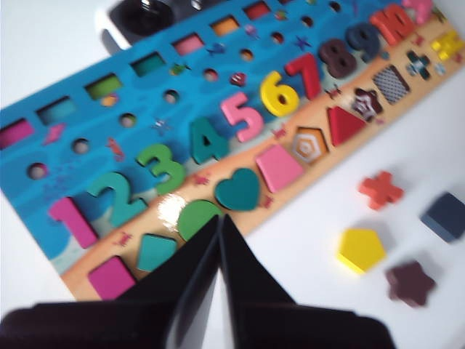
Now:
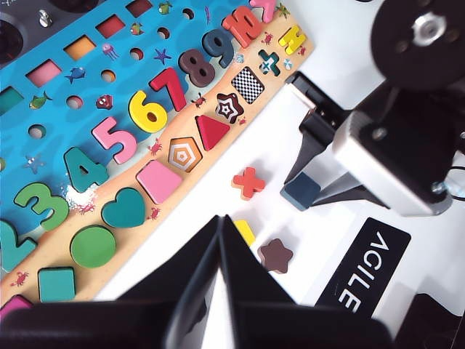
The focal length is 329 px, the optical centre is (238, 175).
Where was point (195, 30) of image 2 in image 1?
[339, 23]
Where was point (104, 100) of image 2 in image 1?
[238, 77]
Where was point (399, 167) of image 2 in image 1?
out of view
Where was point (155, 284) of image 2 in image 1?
on the gripper
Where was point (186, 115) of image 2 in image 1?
[317, 105]
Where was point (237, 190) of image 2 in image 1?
[365, 196]
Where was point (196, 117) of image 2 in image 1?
[328, 109]
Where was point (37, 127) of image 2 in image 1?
[171, 93]
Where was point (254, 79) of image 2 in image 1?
[399, 80]
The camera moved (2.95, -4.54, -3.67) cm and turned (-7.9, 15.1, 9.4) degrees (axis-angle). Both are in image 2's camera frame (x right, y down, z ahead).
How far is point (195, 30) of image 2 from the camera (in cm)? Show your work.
Match in image 1: (339, 23)
Lens distortion: small
With the camera's turn undone = (339, 23) rotated by (7.9, -15.1, -9.4) degrees = (223, -38)
Shift in y = -38 - 30 = -68 px
Pixels from centre = -38 - 175 = -213 px
Depth = (focal length × move down - pixels from centre × move ahead) / shift = (329 × (-4.54) - (-213) × (-3.67)) / (-68) = (-1493.66 - 781.71) / (-68) = -2275.37 / (-68) = 33.5 cm
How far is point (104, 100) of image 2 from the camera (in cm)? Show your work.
Match in image 1: (238, 77)
Lens distortion: small
With the camera's turn undone = (238, 77) rotated by (7.9, -15.1, -9.4) degrees = (125, 29)
Shift in y = 29 - 100 = -71 px
Pixels from centre = 29 - 175 = -146 px
Depth = (focal length × move down - pixels from centre × move ahead) / shift = (329 × (-4.54) - (-146) × (-3.67)) / (-71) = (-1493.66 - 535.82) / (-71) = -2029.48 / (-71) = 28.6 cm
